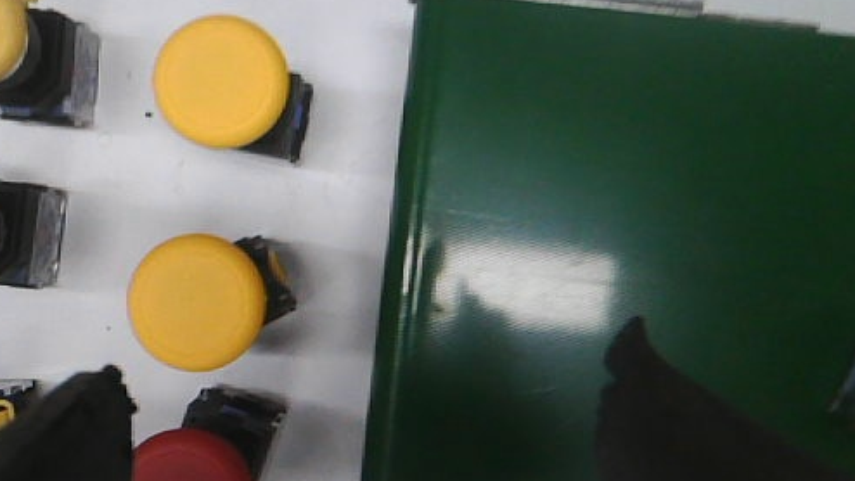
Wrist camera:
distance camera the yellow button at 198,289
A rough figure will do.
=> Approximately 24 cm.
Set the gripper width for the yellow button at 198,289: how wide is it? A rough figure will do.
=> Roughly 4 cm.
